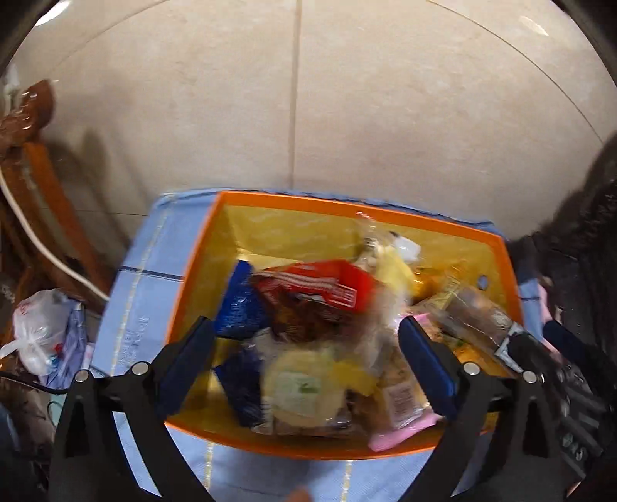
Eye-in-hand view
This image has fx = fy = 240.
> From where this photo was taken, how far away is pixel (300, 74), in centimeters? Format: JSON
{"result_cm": 20.1}
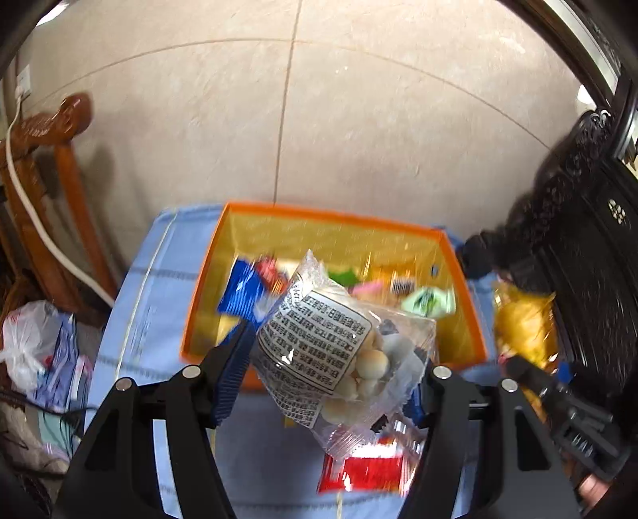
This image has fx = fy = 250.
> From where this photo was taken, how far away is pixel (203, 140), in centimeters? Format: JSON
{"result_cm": 32.0}
